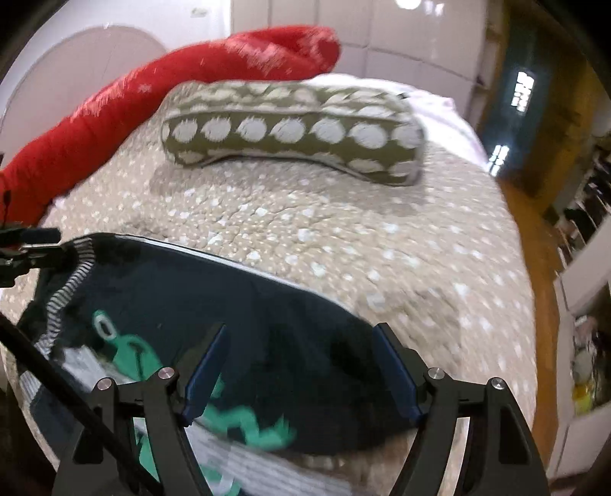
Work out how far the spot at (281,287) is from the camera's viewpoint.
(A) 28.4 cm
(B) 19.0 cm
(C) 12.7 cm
B
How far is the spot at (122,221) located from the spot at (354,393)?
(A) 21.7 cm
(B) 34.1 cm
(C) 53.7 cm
B
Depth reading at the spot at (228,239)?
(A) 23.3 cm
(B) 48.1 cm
A
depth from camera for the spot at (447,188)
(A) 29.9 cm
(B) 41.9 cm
A
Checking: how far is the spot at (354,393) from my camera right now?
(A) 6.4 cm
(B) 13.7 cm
B
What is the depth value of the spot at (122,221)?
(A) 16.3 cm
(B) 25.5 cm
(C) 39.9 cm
B
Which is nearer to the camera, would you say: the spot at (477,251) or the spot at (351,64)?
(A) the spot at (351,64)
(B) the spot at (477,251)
B
